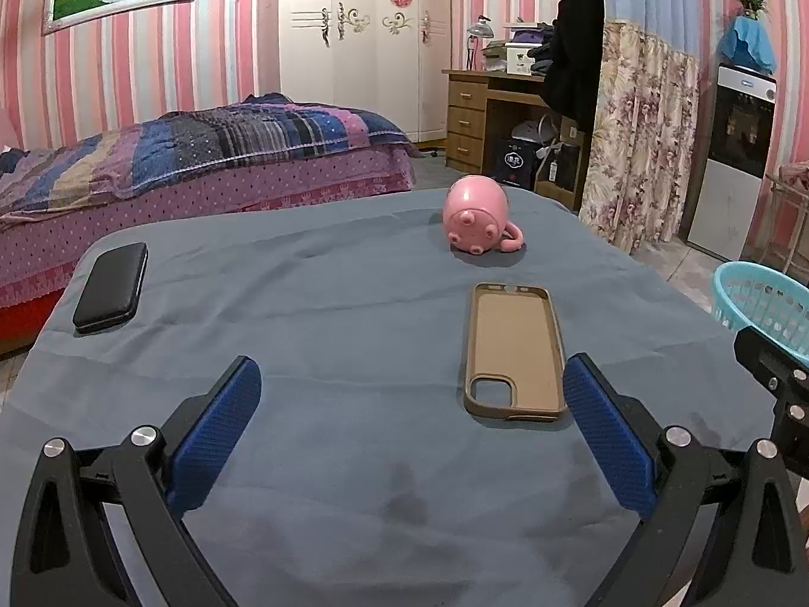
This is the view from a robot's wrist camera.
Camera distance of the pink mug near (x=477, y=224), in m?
0.398 m.
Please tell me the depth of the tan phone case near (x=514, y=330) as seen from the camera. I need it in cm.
29.8 cm.
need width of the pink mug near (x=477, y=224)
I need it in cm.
7.9 cm.
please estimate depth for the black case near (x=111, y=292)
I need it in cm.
30.3 cm.
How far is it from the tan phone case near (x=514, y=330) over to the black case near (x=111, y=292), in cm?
41.1 cm.
